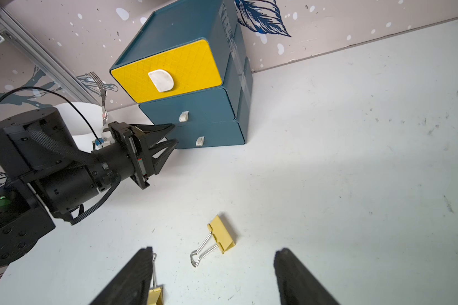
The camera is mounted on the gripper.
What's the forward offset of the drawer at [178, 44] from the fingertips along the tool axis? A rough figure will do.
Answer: about 23 cm
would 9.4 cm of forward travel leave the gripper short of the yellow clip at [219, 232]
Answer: yep
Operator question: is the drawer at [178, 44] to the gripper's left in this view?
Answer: yep
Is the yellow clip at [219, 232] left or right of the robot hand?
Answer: right
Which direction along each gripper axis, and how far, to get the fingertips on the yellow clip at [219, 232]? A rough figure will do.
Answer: 1 cm to the right / 17 cm down / 16 cm forward
